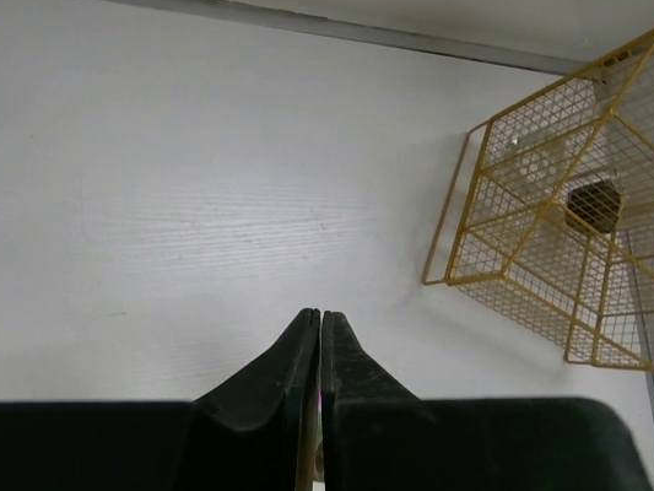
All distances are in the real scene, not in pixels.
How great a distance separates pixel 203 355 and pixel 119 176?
16.6 cm

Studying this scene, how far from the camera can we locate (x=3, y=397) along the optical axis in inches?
13.58

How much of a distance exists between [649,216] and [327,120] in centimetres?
46.3

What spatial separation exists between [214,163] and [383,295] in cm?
21.5

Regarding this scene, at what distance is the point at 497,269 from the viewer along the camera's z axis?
0.581 meters

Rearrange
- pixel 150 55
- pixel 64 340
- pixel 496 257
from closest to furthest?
pixel 64 340
pixel 150 55
pixel 496 257

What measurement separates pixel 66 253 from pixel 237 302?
142mm

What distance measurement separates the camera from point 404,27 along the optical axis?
22.92 inches

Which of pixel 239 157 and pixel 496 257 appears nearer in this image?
pixel 239 157

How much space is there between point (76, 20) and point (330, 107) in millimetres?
240

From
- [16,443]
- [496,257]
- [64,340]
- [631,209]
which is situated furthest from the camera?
[631,209]

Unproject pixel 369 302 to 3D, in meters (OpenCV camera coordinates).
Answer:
(0.045, 0.059, 0.496)

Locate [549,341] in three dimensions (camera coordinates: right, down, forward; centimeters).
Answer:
(28.8, 12.5, 60.7)

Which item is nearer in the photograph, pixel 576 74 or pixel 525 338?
pixel 576 74

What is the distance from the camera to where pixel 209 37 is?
1.528 ft

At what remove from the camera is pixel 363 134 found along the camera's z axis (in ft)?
1.734

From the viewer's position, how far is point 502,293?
1.900ft

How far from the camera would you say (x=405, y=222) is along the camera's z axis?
1.752ft

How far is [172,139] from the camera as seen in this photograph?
1.420 feet

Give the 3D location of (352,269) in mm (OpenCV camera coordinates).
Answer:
(27, 25, 494)

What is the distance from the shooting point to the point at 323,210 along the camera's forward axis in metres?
0.489

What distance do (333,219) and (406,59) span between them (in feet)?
0.747
